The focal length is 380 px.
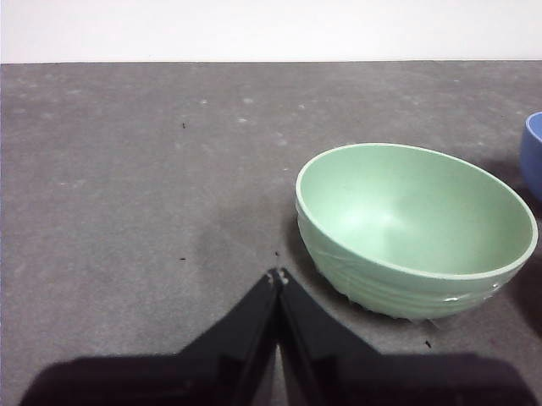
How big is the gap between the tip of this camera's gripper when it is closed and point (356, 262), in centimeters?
8.6

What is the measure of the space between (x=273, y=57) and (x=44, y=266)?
617 millimetres

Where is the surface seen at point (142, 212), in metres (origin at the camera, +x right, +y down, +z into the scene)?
(-0.121, 0.008, 0.346)

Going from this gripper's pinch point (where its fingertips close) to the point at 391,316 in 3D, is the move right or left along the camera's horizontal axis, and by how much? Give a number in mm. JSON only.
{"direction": "right", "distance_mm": 72}

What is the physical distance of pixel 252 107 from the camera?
0.57 meters

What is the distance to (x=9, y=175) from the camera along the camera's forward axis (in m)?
0.38

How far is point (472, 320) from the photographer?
26.8cm

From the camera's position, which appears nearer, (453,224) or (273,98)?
(453,224)

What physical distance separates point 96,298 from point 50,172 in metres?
0.19

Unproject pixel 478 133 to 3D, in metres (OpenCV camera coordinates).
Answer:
(0.276, -0.097, 0.532)

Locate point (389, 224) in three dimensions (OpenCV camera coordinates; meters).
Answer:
(0.096, 0.018, 0.327)

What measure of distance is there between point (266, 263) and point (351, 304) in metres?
0.07

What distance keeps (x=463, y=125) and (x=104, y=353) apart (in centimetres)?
53.0

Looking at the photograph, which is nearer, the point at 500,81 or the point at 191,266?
the point at 191,266

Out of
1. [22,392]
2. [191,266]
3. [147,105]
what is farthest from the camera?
[147,105]

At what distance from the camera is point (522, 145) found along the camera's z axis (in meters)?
0.38

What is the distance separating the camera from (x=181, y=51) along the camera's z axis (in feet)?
2.40

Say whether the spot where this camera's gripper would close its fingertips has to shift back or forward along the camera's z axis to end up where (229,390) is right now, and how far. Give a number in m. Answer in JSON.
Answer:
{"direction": "back", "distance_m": 0.069}

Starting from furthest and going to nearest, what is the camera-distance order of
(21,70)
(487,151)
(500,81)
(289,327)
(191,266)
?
(500,81), (21,70), (487,151), (191,266), (289,327)

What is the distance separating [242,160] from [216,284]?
0.19m

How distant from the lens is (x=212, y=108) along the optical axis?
555mm

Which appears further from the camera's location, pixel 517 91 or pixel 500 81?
pixel 500 81

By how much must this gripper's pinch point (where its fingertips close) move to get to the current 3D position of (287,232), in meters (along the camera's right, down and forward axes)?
(0.009, -0.002, 0.203)

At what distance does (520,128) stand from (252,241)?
0.45m

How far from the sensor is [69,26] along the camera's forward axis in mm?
671

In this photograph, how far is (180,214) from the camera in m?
0.35

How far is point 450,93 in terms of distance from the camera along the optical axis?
66.4 cm
